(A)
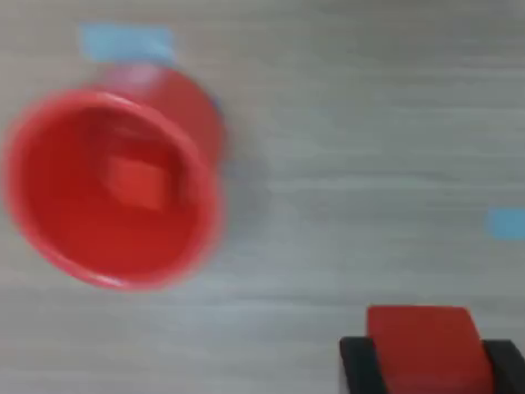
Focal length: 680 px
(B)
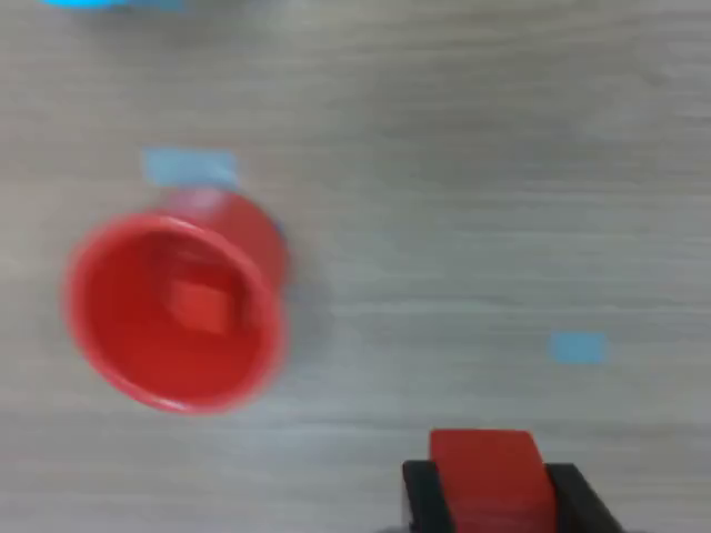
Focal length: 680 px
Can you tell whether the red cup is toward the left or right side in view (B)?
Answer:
left
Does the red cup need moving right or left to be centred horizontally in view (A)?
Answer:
right
